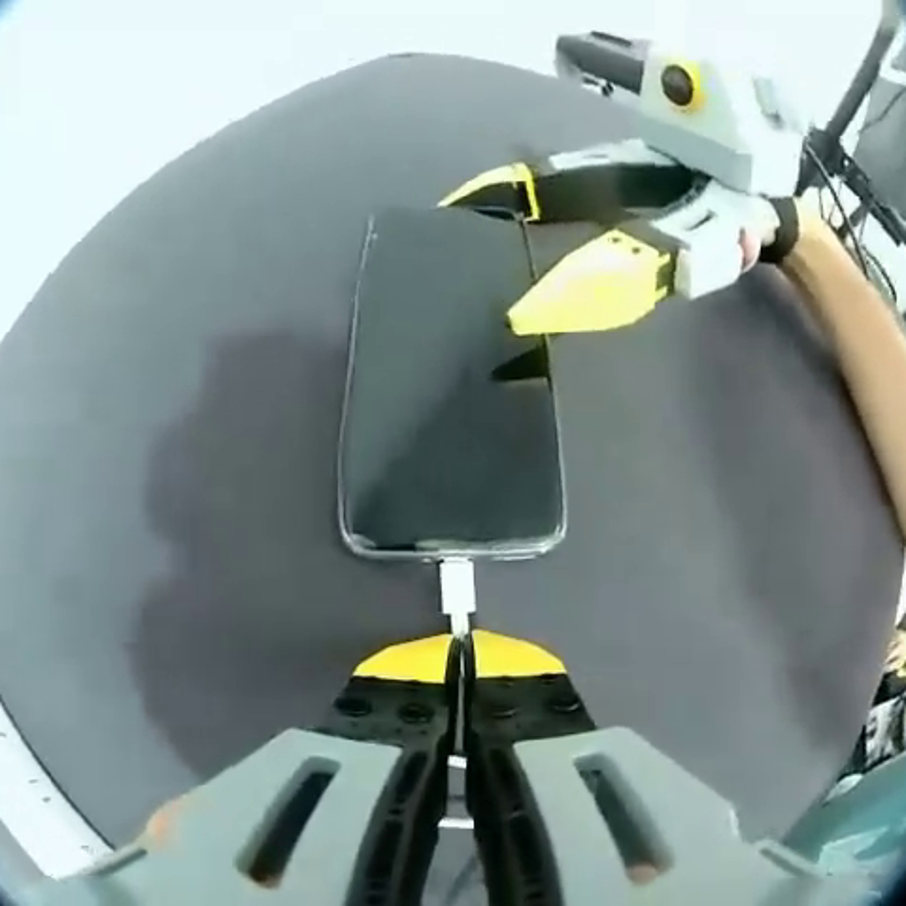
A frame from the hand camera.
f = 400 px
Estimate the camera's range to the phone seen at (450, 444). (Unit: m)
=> Roughly 0.138 m from the viewpoint.
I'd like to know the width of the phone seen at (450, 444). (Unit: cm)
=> 7.6 cm
